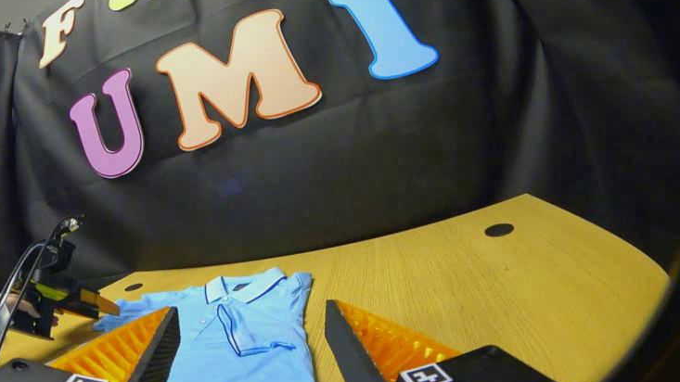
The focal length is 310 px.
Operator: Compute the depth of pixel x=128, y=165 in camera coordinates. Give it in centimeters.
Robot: The depth is 63.7 cm.
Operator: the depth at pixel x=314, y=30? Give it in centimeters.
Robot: 59.5 cm, roughly.
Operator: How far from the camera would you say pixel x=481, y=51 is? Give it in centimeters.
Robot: Pixel x=481, y=51 sits about 58.6 cm away.
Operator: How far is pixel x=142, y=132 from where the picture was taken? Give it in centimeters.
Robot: About 62.7 cm.
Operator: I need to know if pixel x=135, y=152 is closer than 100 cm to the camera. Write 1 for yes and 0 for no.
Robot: 1
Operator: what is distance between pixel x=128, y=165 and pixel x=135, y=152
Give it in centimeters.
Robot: Close to 4.9 cm.
